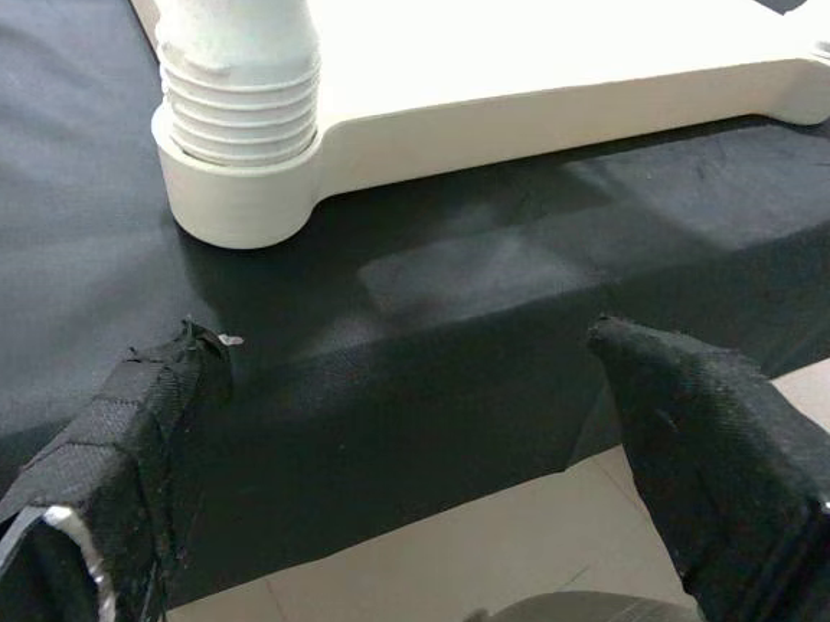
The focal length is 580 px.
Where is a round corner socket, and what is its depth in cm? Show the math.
Position in the image: (242, 208)
Edge pixels: (164, 171), (318, 197)
Size in pixels = √((318 - 164)² + (197 - 171)²) = 156 px
Physical size ≈ 5.2 cm
Depth = focal length · physical size / size in pixels = 580 · 5.2 / 156 = 19.3 cm
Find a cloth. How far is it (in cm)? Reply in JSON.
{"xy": [418, 376], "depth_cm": 19.8}
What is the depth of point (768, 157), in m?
0.300
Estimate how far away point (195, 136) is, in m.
0.167
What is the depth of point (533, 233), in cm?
23.3
